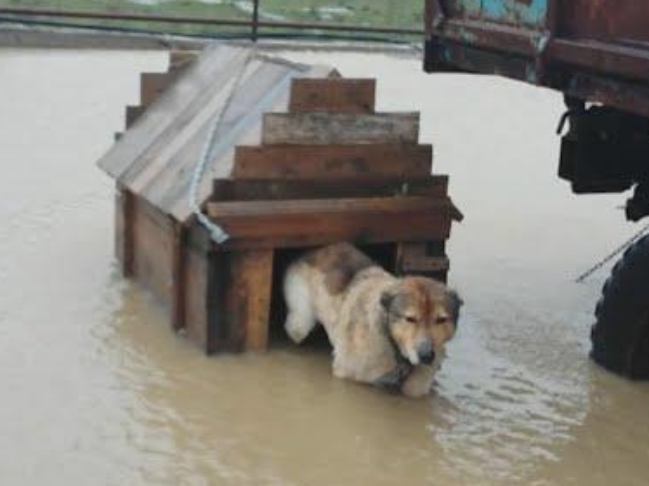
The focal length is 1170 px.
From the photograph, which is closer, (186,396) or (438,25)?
(186,396)

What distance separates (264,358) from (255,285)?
47cm

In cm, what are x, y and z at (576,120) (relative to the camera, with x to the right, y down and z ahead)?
(166, -81, 767)

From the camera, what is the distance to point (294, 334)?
7.53m

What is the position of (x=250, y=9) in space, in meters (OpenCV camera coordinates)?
(-1.88, -5.95, 30.02)

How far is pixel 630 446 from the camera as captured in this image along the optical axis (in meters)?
6.38

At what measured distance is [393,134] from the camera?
7621mm

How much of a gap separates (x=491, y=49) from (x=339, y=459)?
10.0 feet

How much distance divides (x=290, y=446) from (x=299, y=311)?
1412 mm

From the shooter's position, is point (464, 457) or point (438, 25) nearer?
point (464, 457)

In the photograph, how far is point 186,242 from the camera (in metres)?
7.58

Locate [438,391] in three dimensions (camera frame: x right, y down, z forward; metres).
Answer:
(0.69, 0.90, 7.04)

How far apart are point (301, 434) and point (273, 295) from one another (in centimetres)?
177

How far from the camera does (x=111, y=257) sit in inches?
370

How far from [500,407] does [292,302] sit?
1.52 meters

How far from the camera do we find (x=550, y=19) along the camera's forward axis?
22.5 feet

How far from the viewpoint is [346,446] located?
20.4 feet

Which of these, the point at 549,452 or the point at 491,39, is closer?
the point at 549,452

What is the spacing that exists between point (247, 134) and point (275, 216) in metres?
0.77

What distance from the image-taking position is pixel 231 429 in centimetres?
637

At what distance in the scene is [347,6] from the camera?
3353cm
